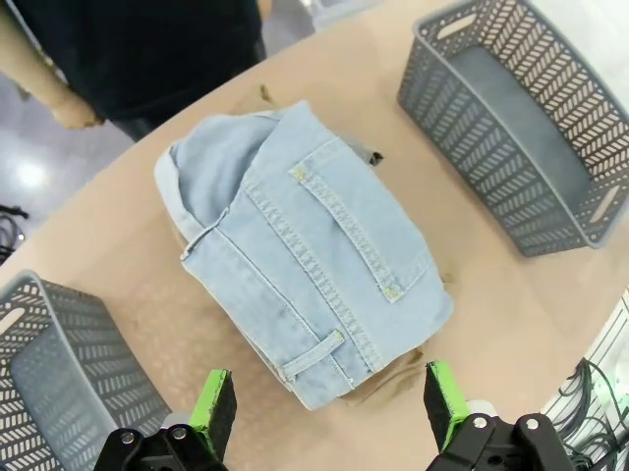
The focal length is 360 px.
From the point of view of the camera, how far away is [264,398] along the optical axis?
13.98 inches

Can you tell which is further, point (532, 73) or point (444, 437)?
point (532, 73)

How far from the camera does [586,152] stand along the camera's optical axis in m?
0.408

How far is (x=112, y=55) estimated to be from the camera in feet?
1.308

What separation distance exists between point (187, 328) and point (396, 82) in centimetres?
39.9

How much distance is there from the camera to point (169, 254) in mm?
381

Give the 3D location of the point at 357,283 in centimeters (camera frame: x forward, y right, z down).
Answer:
(27.6, 3.5, 3.7)

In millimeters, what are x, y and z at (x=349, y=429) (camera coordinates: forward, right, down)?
(352, 40, 213)

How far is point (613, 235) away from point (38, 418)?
0.869 meters

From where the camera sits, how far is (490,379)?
367 millimetres

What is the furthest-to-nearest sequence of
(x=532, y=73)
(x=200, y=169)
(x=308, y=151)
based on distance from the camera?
(x=532, y=73)
(x=200, y=169)
(x=308, y=151)

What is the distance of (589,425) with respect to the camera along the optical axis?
1.589 feet

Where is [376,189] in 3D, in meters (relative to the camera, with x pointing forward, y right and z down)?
(0.277, 0.050, -0.036)

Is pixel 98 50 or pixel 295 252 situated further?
pixel 98 50

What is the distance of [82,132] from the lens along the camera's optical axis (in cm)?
133.7

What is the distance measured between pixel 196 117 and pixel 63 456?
0.483m

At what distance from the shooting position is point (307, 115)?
10.95 inches

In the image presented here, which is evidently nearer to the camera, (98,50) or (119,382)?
(119,382)

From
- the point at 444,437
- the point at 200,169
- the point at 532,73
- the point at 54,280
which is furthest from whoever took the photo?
the point at 532,73

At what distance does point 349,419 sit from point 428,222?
0.241 metres

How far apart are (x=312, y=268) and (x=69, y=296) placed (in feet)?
0.797

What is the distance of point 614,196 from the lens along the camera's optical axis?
0.326 meters

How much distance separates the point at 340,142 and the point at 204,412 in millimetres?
226
